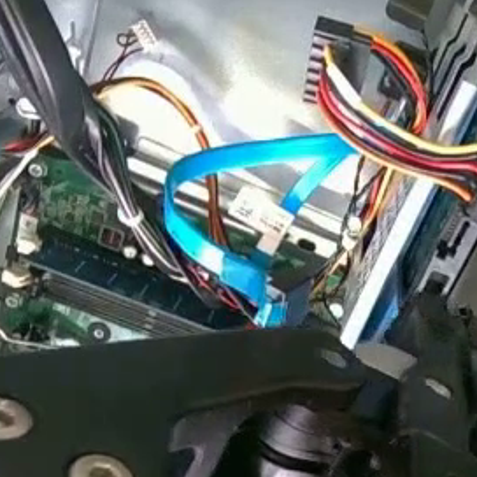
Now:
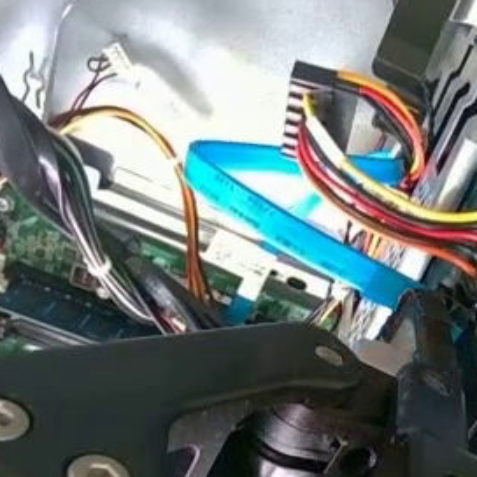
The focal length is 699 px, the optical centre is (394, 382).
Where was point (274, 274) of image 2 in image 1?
[287, 236]
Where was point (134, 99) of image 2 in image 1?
[158, 70]
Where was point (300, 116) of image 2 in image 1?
[321, 64]
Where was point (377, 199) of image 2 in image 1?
[388, 134]
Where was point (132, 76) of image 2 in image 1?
[157, 50]
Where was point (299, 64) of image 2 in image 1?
[321, 18]
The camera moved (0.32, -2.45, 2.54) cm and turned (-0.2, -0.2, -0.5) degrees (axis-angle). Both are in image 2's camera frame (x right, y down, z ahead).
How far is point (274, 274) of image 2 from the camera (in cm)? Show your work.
Match in image 1: (287, 236)
Lens distortion: small
With the camera's turn undone = (287, 236) rotated by (0.2, 0.2, 0.5) degrees = (291, 233)
Shift in y = 233 - 274 = -41 px
Pixels from centre = 233 - 382 = -149 px
Depth = (focal length × move down - pixels from centre × move ahead) / shift = (699 × (-2.45) - (-149) × 2.54) / (-41) = (-1712.55 - (-378.46)) / (-41) = -1334.09 / (-41) = 32.5 cm
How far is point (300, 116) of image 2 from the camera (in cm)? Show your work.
Match in image 1: (321, 64)
Lens distortion: small
With the camera's turn undone = (321, 64) rotated by (0.2, 0.2, 0.5) degrees = (326, 61)
Shift in y = 61 - 116 = -55 px
Pixels from centre = 61 - 382 = -321 px
Depth = (focal length × move down - pixels from centre × move ahead) / shift = (699 × (-2.45) - (-321) × 2.54) / (-55) = (-1712.55 - (-815.34)) / (-55) = -897.21 / (-55) = 16.3 cm
